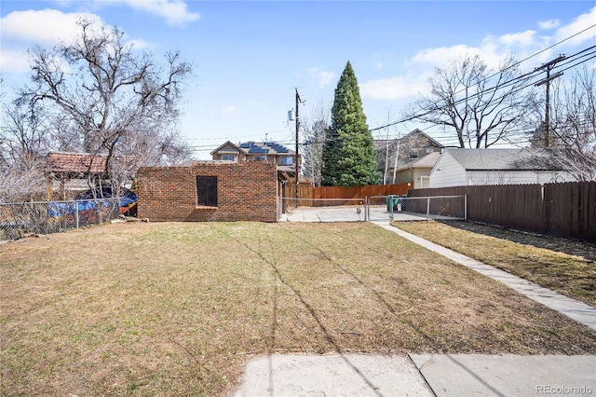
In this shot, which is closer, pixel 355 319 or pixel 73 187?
pixel 355 319

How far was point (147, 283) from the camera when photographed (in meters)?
5.75

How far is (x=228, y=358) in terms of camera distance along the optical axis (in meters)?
3.26

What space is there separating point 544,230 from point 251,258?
9608mm

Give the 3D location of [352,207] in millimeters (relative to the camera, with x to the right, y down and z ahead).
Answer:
(4595, 746, 29609)

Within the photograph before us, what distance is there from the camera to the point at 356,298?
16.4ft

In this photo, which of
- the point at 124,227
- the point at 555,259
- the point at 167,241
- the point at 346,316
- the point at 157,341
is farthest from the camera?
the point at 124,227

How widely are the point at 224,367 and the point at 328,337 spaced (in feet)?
3.73

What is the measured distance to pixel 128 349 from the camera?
11.2ft

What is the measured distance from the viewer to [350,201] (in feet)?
106

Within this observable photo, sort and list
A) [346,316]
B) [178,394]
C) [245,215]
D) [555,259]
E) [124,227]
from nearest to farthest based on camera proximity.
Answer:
[178,394], [346,316], [555,259], [124,227], [245,215]

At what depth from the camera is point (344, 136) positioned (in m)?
32.4

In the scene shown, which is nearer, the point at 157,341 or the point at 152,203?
the point at 157,341

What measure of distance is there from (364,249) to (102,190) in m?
14.1

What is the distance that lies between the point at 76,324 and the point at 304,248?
590 cm

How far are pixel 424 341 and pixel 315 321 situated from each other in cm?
121

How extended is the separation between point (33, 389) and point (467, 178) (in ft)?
73.1

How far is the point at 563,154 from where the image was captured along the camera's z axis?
15.4 metres

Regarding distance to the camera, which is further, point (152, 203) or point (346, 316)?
point (152, 203)

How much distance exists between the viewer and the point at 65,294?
5.20 m

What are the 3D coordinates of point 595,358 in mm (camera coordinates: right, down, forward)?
(2736, 1469, 3229)

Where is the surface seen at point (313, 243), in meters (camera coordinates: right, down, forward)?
(0.44, 1.30, 10.09)

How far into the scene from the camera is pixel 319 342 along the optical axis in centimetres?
359
